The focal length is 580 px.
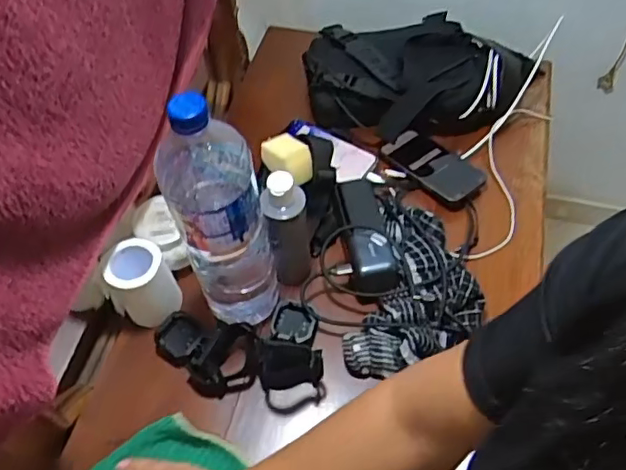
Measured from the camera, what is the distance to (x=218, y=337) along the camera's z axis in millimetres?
648

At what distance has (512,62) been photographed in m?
0.84

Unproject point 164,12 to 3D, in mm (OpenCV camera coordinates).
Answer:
(-164, -246, 643)

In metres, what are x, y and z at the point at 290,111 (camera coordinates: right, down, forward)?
(-0.039, -0.212, 0.999)

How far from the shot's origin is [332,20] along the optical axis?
121.9cm

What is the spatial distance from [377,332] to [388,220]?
16.0 cm

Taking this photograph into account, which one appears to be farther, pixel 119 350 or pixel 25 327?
pixel 119 350

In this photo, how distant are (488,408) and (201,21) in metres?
0.60

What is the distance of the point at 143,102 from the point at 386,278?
0.34 m

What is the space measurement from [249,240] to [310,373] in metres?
0.16

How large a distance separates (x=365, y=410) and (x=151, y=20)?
18.12 inches

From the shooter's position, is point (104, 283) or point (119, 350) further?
point (119, 350)

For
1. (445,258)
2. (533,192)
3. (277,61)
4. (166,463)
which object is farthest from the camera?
(277,61)

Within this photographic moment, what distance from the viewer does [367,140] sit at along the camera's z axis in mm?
850

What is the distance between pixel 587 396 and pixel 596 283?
49mm

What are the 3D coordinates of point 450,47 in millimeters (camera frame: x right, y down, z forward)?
(198, -270, 840)

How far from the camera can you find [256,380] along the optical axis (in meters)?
0.66

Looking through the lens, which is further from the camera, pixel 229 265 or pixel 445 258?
pixel 445 258

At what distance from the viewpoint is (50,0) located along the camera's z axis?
471 mm

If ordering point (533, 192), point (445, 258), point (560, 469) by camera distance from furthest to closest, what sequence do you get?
point (533, 192), point (445, 258), point (560, 469)

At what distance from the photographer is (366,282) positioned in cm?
69.0

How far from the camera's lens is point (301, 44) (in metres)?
0.98

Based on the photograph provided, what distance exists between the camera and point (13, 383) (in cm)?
46.0
